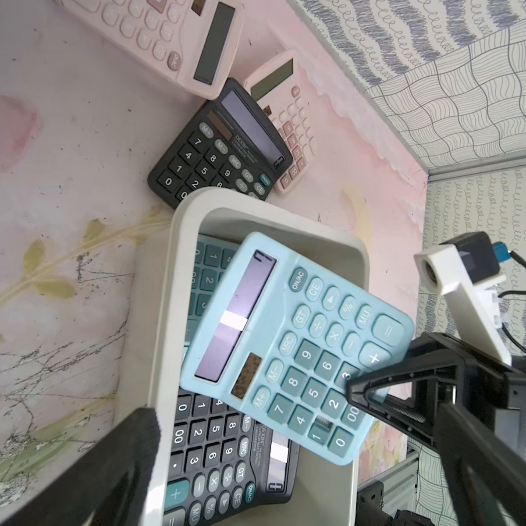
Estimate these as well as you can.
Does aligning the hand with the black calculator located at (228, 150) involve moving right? No
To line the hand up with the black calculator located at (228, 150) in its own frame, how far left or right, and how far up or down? 79 millimetres to the left / 36 millimetres up
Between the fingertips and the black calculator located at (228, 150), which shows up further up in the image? The black calculator located at (228, 150)
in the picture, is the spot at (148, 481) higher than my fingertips No
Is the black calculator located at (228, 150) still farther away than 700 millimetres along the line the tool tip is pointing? No
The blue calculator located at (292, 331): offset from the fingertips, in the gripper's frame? 4 millimetres to the left / 58 millimetres down / 110 millimetres forward
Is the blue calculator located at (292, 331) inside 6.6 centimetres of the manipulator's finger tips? No
